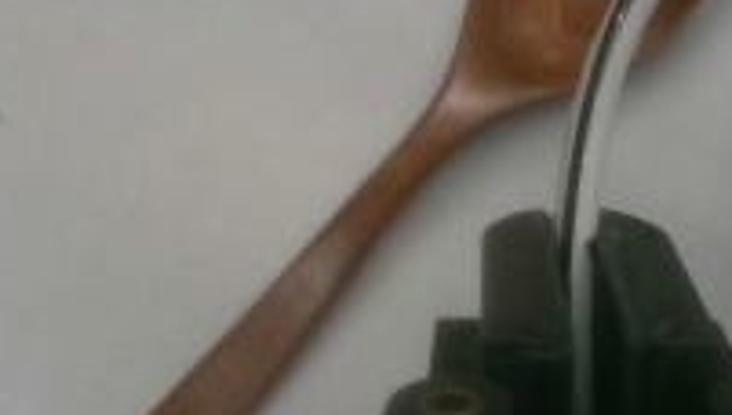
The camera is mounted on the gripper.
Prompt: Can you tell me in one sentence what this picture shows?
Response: A brown wooden spoon lies on a pale, plain surface, with a dark gripper and a curved, shiny strip in front of it at the lower right.

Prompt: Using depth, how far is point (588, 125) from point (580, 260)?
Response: Point (580, 260) lies at a distance from point (588, 125) of about 1.5 centimeters.

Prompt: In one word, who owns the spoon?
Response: Unknown

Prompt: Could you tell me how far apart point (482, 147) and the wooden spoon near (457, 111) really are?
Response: Point (482, 147) and the wooden spoon near (457, 111) sit about 1.3 centimeters from each other.

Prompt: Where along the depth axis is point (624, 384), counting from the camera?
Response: The distance between the camera and point (624, 384) comes out to 7.2 centimeters.

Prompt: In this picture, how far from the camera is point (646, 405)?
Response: Relative to the camera, point (646, 405) sits at a depth of 7.0 centimeters.

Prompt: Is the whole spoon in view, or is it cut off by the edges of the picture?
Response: Cut off by the edges

